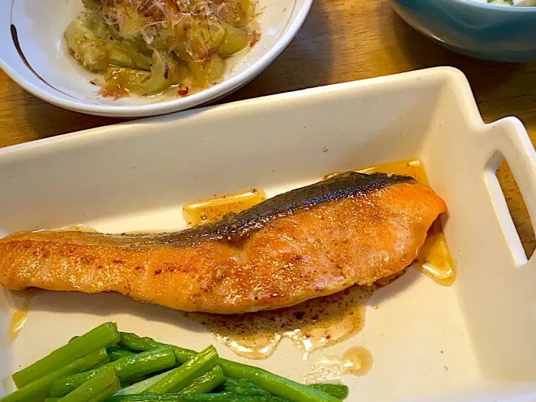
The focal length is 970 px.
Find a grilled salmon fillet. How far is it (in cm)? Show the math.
Location: (239, 249)
Endpoints: (0, 279), (446, 209)
Apparent span = √((446 - 0)² + (279 - 209)²) = 451 px
True span ≈ 16.5 cm
Depth = focal length × true span / apparent span = 970 × 16.5 / 451 = 35.5 cm
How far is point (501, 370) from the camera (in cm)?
33.6
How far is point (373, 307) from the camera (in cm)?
36.0
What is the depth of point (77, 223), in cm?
38.6
